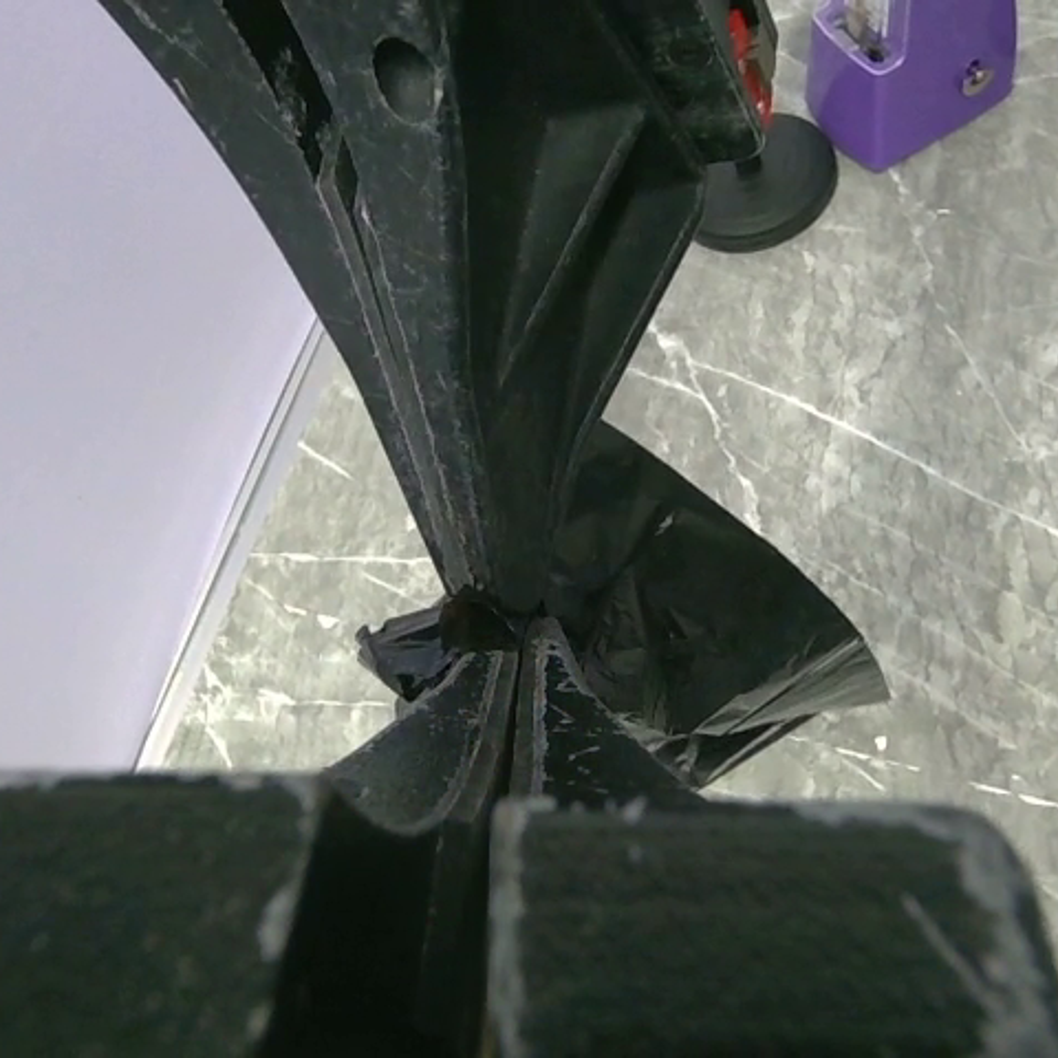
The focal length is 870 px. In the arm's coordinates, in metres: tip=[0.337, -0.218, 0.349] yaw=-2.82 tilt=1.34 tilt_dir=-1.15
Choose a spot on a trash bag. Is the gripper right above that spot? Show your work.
Trash bag: pixel (710, 629)
Spot straight below the gripper: (529, 636)
Offset right in the image ≈ 0.023 m
Offset up in the image ≈ 0.010 m
Image right, in the arm's axes = (cos(yaw), sin(yaw)) = (cos(-2.82), sin(-2.82)) = (-0.949, -0.316)
Image up, in the arm's axes = (-sin(yaw), cos(yaw)) = (0.316, -0.949)
Move = offset right × image right + offset up × image up = 0.023 × (-0.949, -0.316) + 0.010 × (0.316, -0.949) = (-0.019, -0.017) m
New position = tip + move = (0.337, -0.218) + (-0.019, -0.017) = (0.318, -0.235) m
Distance to move = √((-0.019)² + (-0.017)²) = 0.025 m
Lined up (within 0.02 m)? 0.025 ≥ 0.02, so no
